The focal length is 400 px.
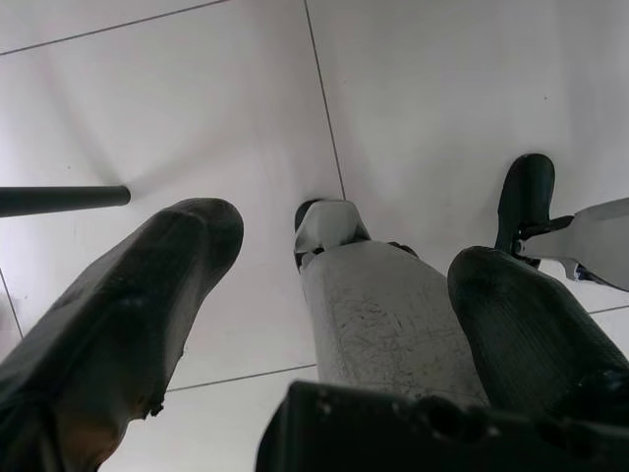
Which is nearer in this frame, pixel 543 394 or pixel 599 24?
pixel 543 394

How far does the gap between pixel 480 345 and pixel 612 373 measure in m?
0.029

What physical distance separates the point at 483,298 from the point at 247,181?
526mm

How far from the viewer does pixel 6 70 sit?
1.881 ft

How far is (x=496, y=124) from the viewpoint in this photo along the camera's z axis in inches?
22.30

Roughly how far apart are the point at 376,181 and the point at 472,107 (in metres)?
0.168

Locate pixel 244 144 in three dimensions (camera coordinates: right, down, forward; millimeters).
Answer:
(-109, -130, 576)

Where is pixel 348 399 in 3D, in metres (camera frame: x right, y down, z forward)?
(0.003, 0.020, 0.047)

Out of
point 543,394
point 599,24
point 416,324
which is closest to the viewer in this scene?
point 543,394

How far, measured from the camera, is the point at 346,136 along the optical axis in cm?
57.3

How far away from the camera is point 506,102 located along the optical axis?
22.12 inches

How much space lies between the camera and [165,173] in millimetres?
584

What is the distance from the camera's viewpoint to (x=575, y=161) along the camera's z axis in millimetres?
569

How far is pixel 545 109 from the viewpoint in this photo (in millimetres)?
561

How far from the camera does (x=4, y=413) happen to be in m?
0.058

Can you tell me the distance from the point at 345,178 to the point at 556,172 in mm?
304

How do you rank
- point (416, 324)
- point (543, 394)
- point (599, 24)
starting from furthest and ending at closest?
point (599, 24) → point (416, 324) → point (543, 394)

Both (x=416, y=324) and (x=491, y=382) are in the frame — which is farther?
(x=416, y=324)

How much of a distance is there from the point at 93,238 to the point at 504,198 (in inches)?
24.26

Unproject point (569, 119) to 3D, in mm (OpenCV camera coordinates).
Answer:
(350, -162, 561)

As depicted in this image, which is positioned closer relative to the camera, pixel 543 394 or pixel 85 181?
pixel 543 394

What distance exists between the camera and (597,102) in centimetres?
55.5

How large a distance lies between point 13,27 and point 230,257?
683 mm
